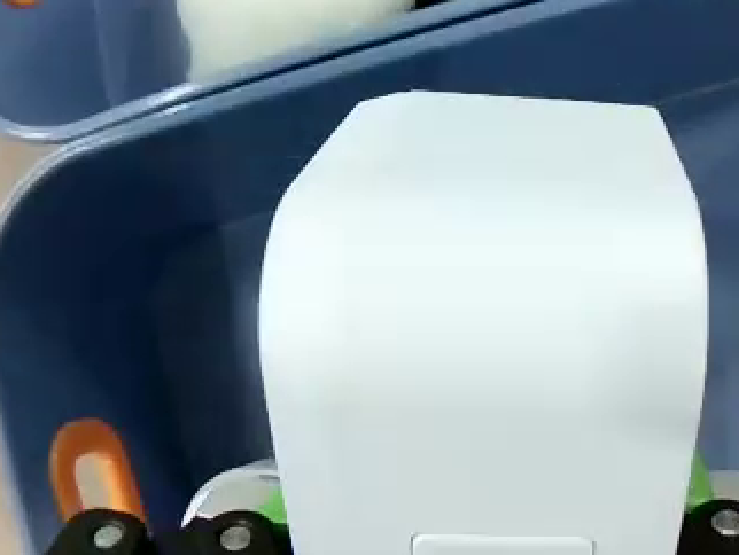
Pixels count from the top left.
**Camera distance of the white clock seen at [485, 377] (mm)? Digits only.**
85

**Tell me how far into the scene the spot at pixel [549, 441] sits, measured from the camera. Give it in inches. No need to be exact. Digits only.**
3

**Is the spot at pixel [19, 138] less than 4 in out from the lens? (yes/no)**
No.

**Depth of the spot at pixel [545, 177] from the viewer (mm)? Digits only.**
90

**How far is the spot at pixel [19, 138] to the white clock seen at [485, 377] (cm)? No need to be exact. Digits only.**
14

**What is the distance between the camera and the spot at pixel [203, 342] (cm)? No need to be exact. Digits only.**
25

